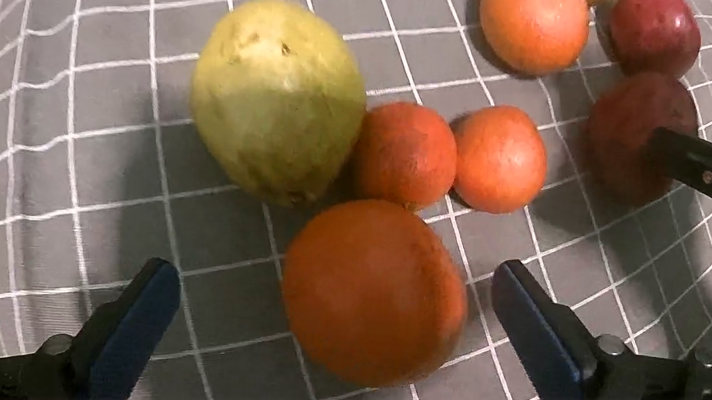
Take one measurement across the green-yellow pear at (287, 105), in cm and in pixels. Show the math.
Real span ≈ 6.1 cm
Edge pixels: (198, 57), (355, 143)
Span in pixels = √((355 − 198)² + (143 − 57)²) = 179 px
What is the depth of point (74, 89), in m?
0.148
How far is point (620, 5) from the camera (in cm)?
19.2
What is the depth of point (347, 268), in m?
0.105
